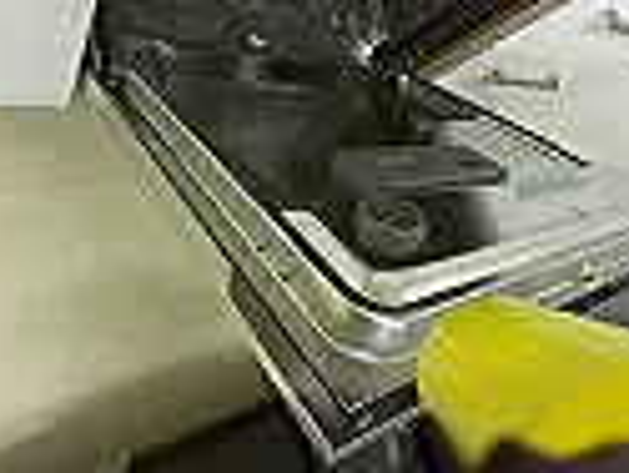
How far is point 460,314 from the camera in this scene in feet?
0.636

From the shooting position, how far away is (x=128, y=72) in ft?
1.817

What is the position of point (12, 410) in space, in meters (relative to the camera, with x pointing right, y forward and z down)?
(-0.447, 0.723, 0.259)

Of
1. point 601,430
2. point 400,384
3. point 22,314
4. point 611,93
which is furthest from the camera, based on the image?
point 611,93

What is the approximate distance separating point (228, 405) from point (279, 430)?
0.734ft

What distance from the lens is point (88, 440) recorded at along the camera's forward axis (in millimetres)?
761

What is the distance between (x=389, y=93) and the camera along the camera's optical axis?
0.830 metres

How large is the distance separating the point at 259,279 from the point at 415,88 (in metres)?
0.636

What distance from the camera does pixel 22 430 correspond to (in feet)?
2.376

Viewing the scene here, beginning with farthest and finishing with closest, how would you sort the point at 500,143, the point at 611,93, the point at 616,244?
1. the point at 611,93
2. the point at 500,143
3. the point at 616,244

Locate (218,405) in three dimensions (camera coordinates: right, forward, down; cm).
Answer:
(-17.7, 87.5, 31.6)

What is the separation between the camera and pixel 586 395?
0.115 meters

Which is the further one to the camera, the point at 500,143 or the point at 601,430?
the point at 500,143

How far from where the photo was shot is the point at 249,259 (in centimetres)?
33.7

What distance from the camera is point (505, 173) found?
1.583 ft

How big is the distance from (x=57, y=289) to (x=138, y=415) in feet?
0.813

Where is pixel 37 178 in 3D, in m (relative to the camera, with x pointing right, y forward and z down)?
(-0.448, 0.788, -0.095)

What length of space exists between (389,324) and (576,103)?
1.065m

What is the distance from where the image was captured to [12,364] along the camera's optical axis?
0.733 m

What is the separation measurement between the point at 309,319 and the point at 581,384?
19.0cm

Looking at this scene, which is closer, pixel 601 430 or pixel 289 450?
pixel 601 430

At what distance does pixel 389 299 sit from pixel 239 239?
13.8cm

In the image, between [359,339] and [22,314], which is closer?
[359,339]
